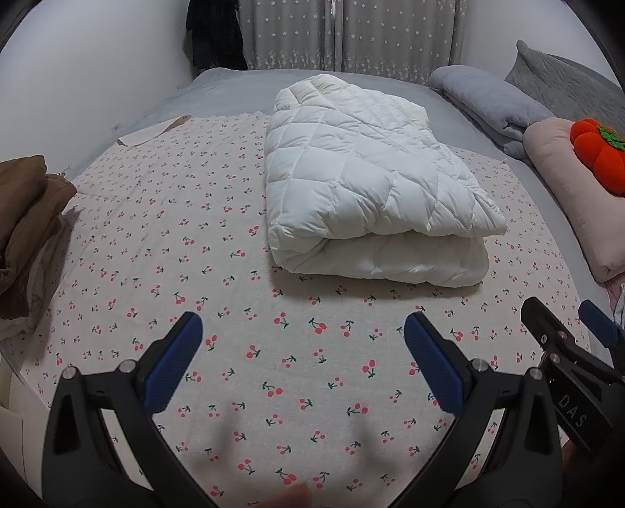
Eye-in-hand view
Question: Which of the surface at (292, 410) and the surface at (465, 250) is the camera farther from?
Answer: The surface at (465, 250) is more distant.

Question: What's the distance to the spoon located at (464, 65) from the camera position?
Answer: I can't spot any spoon.

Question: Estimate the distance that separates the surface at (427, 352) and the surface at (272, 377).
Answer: approx 15.4 cm

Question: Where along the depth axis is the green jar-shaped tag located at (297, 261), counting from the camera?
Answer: I can't tell, because I don't see any green jar-shaped tag.

